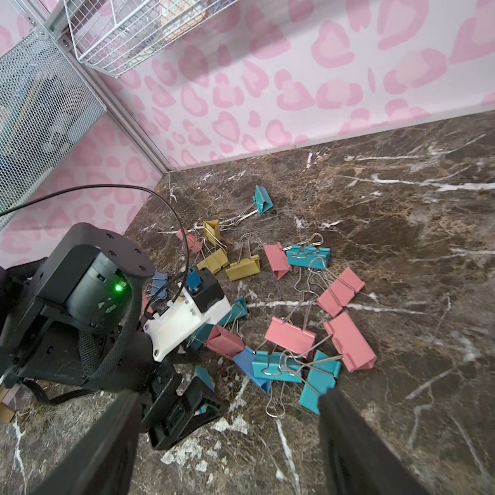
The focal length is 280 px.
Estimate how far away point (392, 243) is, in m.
0.325
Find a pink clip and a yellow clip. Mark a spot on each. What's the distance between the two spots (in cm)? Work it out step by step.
Pink clip: at (278, 260), depth ≈ 38.8 cm
Yellow clip: at (245, 267), depth ≈ 41.3 cm
Offset in the image plane ≈ 4.5 cm
Depth offset = 41.3 - 38.8 = 2.5 cm
Straight-line distance = sqrt(offset in the image plane^2 + depth offset^2) = sqrt(4.5^2 + 2.5^2) = 5.1 cm
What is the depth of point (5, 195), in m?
0.527
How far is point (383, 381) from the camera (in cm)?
25.6
